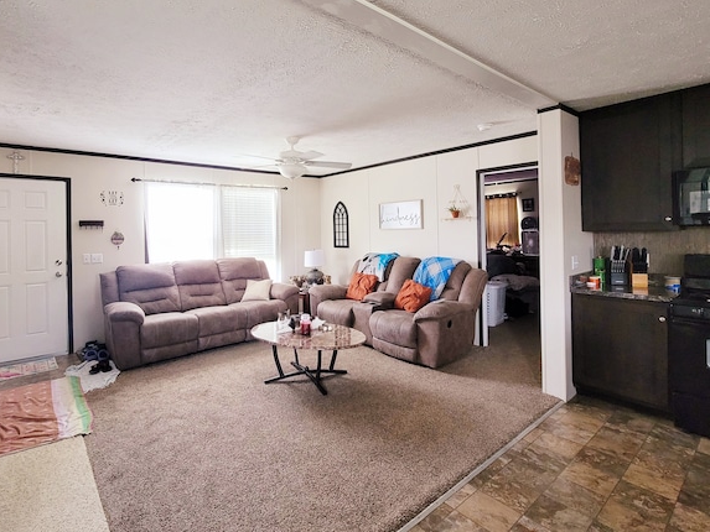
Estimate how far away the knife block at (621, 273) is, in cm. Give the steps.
Opposite edges: (620, 260), (620, 286)
True size: about 22.2 cm
Apparent size = 286 - 260 = 26 px
Focal length: about 380 px
Depth = focal length * true size / apparent size = 380 * 22.2 / 26 = 324.5 cm
